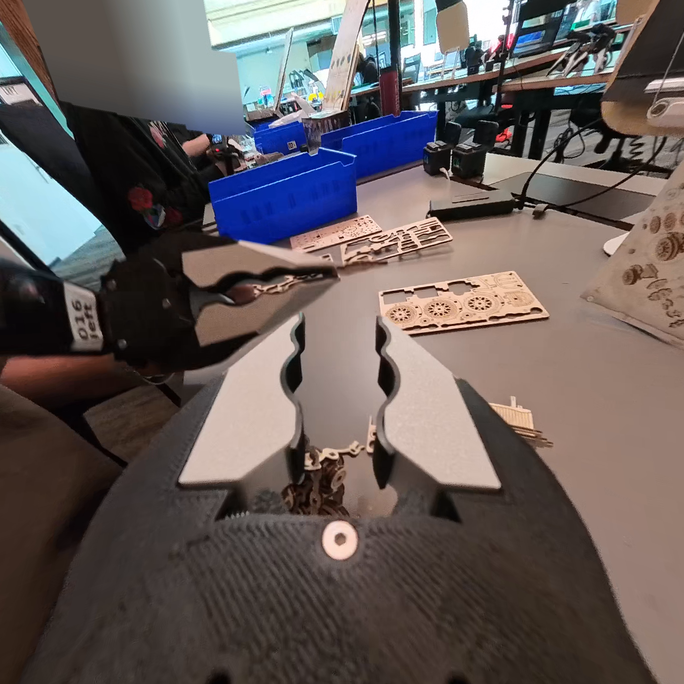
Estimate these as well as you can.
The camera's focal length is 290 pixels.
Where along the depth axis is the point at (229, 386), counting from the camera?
Somewhere near 88 millimetres.

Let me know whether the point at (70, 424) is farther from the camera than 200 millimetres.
yes

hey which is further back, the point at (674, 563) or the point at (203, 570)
The point at (674, 563).

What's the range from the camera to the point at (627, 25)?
The point at (627, 25) sits about 1227 millimetres away.

